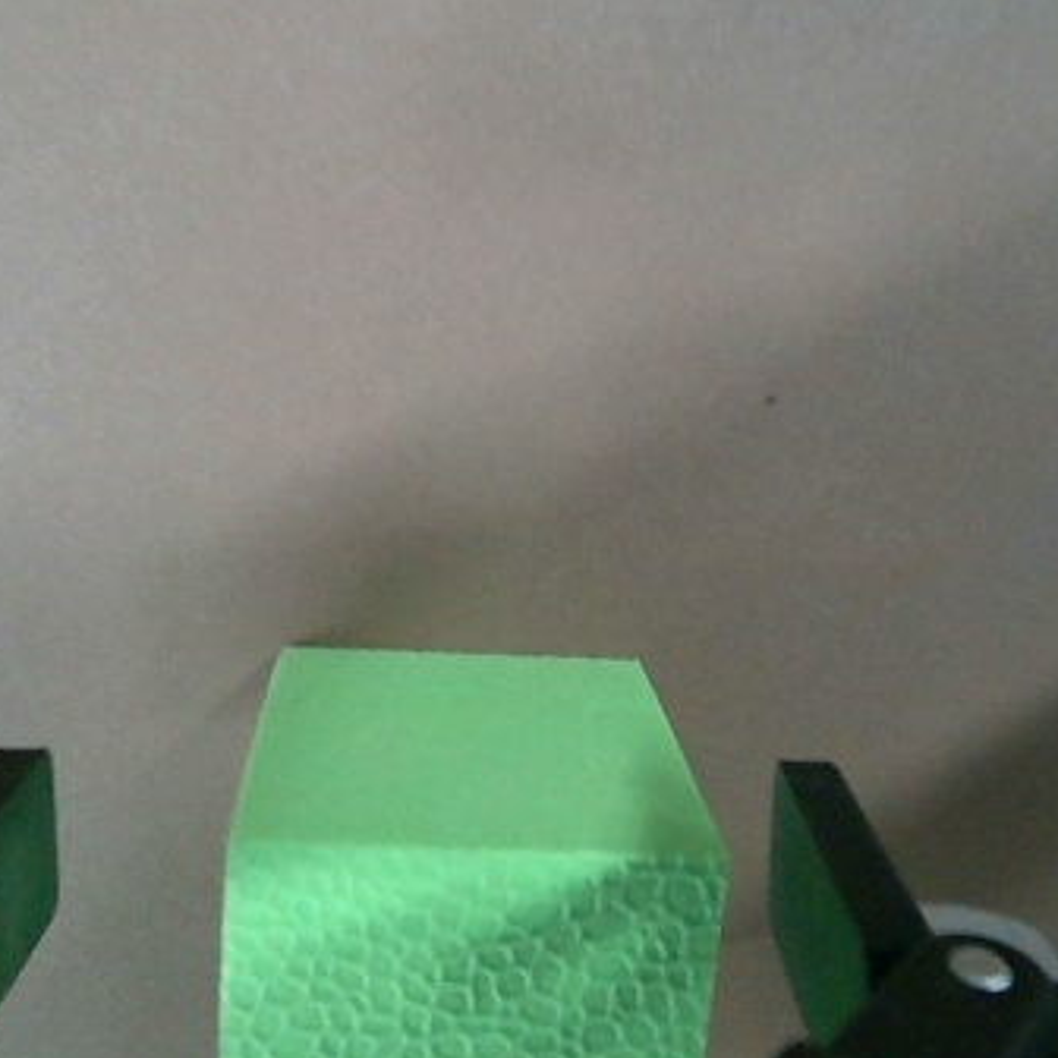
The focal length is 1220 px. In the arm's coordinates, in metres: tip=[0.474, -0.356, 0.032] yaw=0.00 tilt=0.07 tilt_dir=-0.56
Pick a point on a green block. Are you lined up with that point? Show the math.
Green block: at (477, 889)
Where the gripper would land: (415, 821)
Offset right in the picture ≈ 0.008 m
Offset up in the picture ≈ 0.003 m
Picture right, in the arm's axes = (cos(yaw), sin(yaw)) = (cos(0.00), sin(0.00)) = (1.000, 0.000)
Picture up, in the arm's axes = (-sin(yaw), cos(yaw)) = (0.000, 1.000)
Move = offset right × picture right + offset up × picture up = 0.008 × (1.000, 0.000) + 0.003 × (0.000, 1.000) = (0.008, 0.003) m
Goal = tip + move = (0.474, -0.356) + (0.008, 0.003) = (0.482, -0.353) m
Distance to move = √(0.008² + 0.003²) = 0.009 m
Lined up (within 0.02 m)? 0.009 < 0.02, so yes
